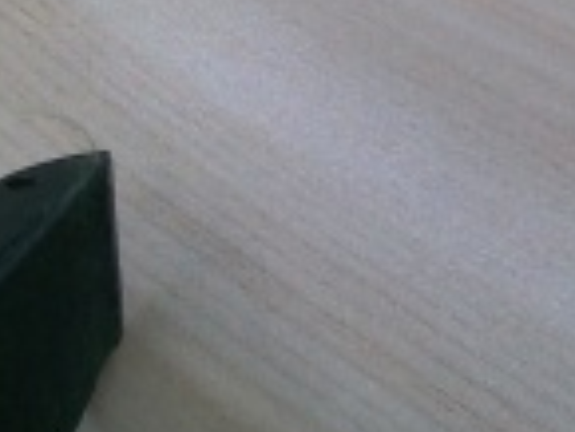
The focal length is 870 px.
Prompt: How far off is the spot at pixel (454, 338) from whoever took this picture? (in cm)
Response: 10.2 centimeters

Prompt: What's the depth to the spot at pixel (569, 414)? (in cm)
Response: 9.8 centimeters

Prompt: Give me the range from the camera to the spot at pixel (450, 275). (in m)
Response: 0.106 meters

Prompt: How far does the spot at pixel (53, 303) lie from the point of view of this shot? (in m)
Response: 0.073 meters

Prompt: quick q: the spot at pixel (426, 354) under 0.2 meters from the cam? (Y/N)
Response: Y

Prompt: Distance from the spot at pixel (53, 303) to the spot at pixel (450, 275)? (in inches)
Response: 2.0 inches

